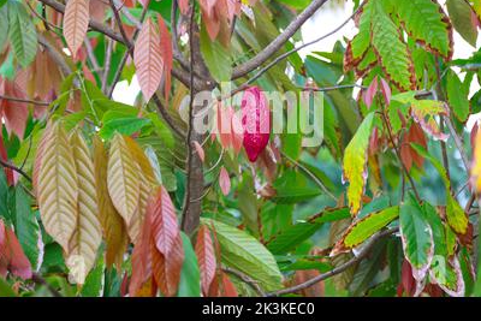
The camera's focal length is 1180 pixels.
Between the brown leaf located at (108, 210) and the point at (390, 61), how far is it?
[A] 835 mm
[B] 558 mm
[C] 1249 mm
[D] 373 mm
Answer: A
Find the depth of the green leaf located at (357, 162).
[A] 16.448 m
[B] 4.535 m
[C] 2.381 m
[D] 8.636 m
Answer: C
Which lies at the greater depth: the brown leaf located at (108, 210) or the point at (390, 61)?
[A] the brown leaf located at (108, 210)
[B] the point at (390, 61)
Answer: B
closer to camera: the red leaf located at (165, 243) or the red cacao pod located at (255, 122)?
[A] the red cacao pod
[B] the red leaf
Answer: B
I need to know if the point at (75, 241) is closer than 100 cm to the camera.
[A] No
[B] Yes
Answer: A
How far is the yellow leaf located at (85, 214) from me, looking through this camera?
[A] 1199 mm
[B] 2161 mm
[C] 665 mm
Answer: B
